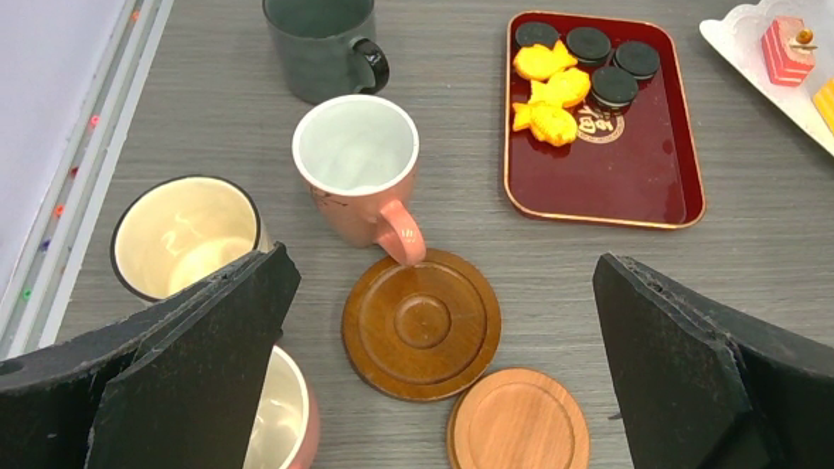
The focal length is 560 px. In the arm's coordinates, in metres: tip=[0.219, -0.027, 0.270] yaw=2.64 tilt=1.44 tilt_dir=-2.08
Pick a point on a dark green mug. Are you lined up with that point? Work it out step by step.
Dark green mug: at (319, 6)
Going straight down, the gripper lands at: (423, 436)
Offset right in the image: about -0.100 m
Offset up in the image: about 0.344 m
Image right, in the arm's axes = (cos(yaw), sin(yaw)) = (cos(2.64), sin(2.64)) = (-0.877, 0.481)
Image up, in the arm's axes = (-sin(yaw), cos(yaw)) = (-0.481, -0.877)
Move = offset right * image right + offset up * image up = -0.100 * (-0.877, 0.481) + 0.344 * (-0.481, -0.877) = (-0.078, -0.350) m
New position = tip + move = (0.219, -0.027) + (-0.078, -0.350) = (0.141, -0.377) m
Distance to move = sqrt((-0.078)^2 + (-0.350)^2) = 0.359 m
Lined up (within 0.02 m)? 0.359 >= 0.02, so no
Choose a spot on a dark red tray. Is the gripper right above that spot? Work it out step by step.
Dark red tray: at (630, 172)
Going straight down, the gripper lands at: (423, 436)
Offset right in the image: about 0.178 m
Offset up in the image: about 0.215 m
Image right, in the arm's axes = (cos(yaw), sin(yaw)) = (cos(2.64), sin(2.64)) = (-0.877, 0.481)
Image up, in the arm's axes = (-sin(yaw), cos(yaw)) = (-0.481, -0.877)
Move = offset right * image right + offset up * image up = 0.178 * (-0.877, 0.481) + 0.215 * (-0.481, -0.877) = (-0.260, -0.103) m
New position = tip + move = (0.219, -0.027) + (-0.260, -0.103) = (-0.041, -0.130) m
Distance to move = sqrt((-0.260)^2 + (-0.103)^2) = 0.280 m
Lined up (within 0.02 m)? 0.280 >= 0.02, so no
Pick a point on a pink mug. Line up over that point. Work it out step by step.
Pink mug: at (357, 140)
Going straight down, the gripper lands at: (423, 436)
Offset right in the image: about -0.053 m
Offset up in the image: about 0.190 m
Image right, in the arm's axes = (cos(yaw), sin(yaw)) = (cos(2.64), sin(2.64)) = (-0.877, 0.481)
Image up, in the arm's axes = (-sin(yaw), cos(yaw)) = (-0.481, -0.877)
Move = offset right * image right + offset up * image up = -0.053 * (-0.877, 0.481) + 0.190 * (-0.481, -0.877) = (-0.045, -0.192) m
New position = tip + move = (0.219, -0.027) + (-0.045, -0.192) = (0.174, -0.219) m
Distance to move = sqrt((-0.045)^2 + (-0.192)^2) = 0.197 m
Lined up to begin with (within 0.02 m)? 0.197 >= 0.02, so no
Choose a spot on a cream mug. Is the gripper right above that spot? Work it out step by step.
Cream mug: at (190, 225)
Going straight down, the gripper lands at: (423, 436)
Offset right in the image: about -0.163 m
Offset up in the image: about 0.126 m
Image right, in the arm's axes = (cos(yaw), sin(yaw)) = (cos(2.64), sin(2.64)) = (-0.877, 0.481)
Image up, in the arm's axes = (-sin(yaw), cos(yaw)) = (-0.481, -0.877)
Move = offset right * image right + offset up * image up = -0.163 * (-0.877, 0.481) + 0.126 * (-0.481, -0.877) = (0.082, -0.189) m
New position = tip + move = (0.219, -0.027) + (0.082, -0.189) = (0.301, -0.216) m
Distance to move = sqrt(0.082^2 + (-0.189)^2) = 0.206 m
Lined up (within 0.02 m)? 0.206 >= 0.02, so no
